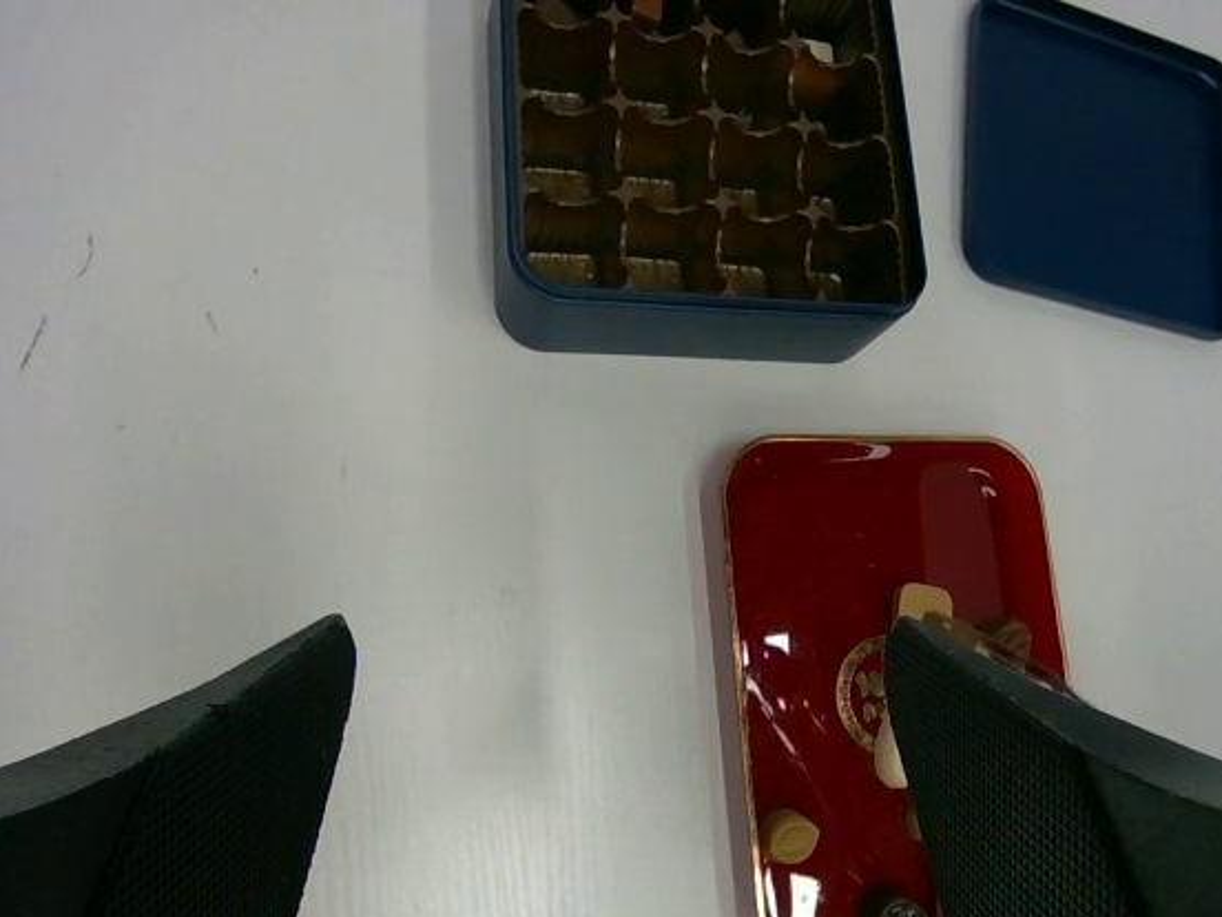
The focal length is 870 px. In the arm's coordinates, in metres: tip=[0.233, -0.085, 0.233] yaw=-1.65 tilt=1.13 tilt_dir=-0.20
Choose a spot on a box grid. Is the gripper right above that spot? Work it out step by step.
Box grid: at (702, 167)
Where the gripper would land: (491, 701)
Error right in the image ≈ 0.080 m
Error up in the image ≈ 0.230 m
Image right, in the arm's axes = (cos(yaw), sin(yaw)) = (cos(-1.65), sin(-1.65)) = (-0.079, -0.997)
Image up, in the arm's axes = (-sin(yaw), cos(yaw)) = (0.997, -0.079)
Move = error right × image right + error up × image up = 0.080 × (-0.079, -0.997) + 0.230 × (0.997, -0.079) = (0.223, -0.098) m
New position = tip + move = (0.233, -0.085) + (0.223, -0.098) = (0.456, -0.183) m
Distance to move = √(0.223² + (-0.098)²) = 0.244 m
Lined up (within 0.02 m)? 0.244 ≥ 0.02, so no
